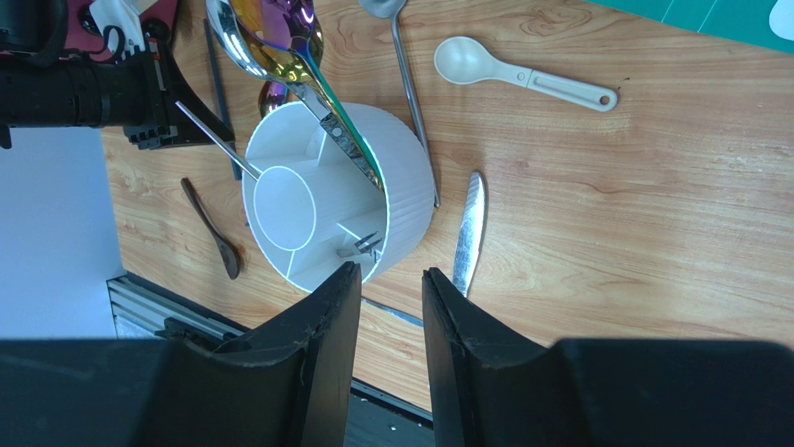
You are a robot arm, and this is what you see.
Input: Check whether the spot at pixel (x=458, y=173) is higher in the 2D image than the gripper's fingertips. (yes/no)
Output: yes
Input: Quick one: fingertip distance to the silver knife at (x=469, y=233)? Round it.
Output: 20 cm
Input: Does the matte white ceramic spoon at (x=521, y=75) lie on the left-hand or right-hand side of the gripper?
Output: right
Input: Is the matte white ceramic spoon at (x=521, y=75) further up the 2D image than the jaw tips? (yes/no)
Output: yes
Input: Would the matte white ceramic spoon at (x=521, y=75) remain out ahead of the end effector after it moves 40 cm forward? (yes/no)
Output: no
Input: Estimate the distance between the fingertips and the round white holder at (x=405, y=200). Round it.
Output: 14 cm
